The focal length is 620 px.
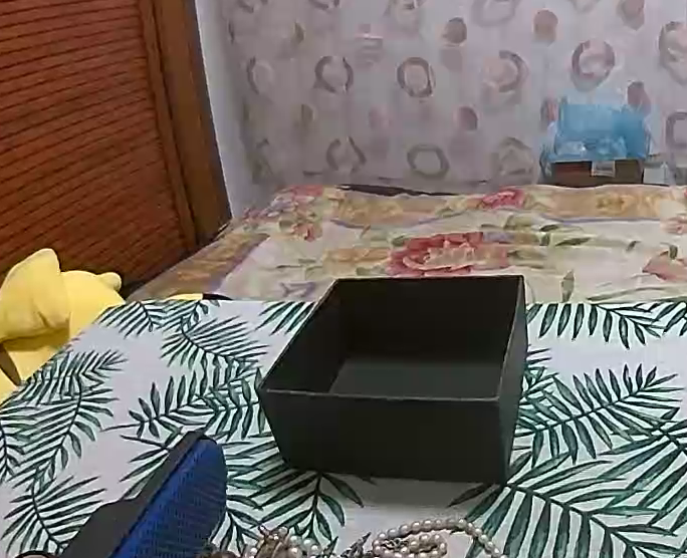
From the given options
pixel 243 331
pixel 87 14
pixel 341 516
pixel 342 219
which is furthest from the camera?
pixel 342 219

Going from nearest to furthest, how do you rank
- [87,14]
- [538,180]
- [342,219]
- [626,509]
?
[626,509], [87,14], [342,219], [538,180]

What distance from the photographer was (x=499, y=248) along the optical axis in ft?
4.17

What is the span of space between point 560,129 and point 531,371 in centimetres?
186.8

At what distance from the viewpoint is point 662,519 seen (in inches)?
9.80

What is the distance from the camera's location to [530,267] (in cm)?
116.7

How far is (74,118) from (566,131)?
159.2cm

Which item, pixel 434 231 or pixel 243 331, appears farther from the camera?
pixel 434 231

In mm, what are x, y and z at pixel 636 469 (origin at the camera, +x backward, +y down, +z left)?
(-282, 100, -146)

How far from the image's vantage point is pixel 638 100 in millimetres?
1907

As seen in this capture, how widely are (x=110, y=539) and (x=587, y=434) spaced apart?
0.29 meters

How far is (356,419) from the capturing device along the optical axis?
1.010 ft

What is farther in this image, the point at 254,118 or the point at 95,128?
the point at 254,118

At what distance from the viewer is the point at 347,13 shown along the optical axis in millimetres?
2157

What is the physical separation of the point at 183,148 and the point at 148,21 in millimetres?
342

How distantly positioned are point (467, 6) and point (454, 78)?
0.27 metres

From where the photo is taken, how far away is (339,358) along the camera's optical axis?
0.42 m

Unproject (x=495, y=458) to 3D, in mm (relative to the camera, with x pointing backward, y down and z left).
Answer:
(-292, 90, -73)

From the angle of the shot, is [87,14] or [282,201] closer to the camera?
[87,14]

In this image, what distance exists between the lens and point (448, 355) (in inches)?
16.14

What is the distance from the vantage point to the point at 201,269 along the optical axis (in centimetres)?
131.9

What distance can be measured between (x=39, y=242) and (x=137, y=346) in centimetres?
75.4

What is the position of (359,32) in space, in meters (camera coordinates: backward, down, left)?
(-2.171, -0.907, -0.030)
